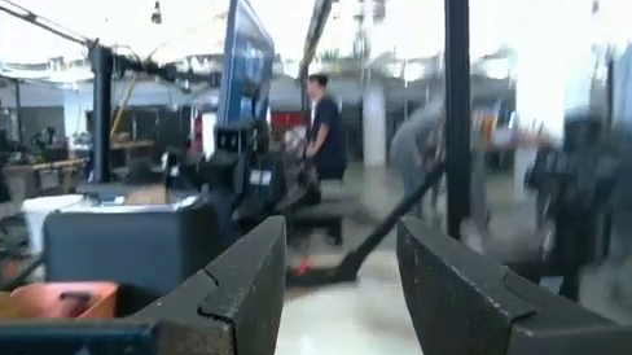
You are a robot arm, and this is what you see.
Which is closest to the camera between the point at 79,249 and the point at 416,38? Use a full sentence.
The point at 79,249 and the point at 416,38 differ in depth, and the closer of them is the point at 79,249.

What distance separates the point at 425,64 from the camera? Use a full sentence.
Measured from the camera, the point at 425,64 is 3.95 m away.

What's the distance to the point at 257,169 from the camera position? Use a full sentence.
Measured from the camera, the point at 257,169 is 0.63 m away.

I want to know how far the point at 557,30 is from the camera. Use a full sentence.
From the lens, the point at 557,30 is about 2.73 m away.

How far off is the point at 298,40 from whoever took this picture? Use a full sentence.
The depth of the point at 298,40 is 4.34 m.

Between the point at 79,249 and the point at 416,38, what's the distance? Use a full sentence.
The 3D distance between the point at 79,249 and the point at 416,38 comes to 3.86 m.

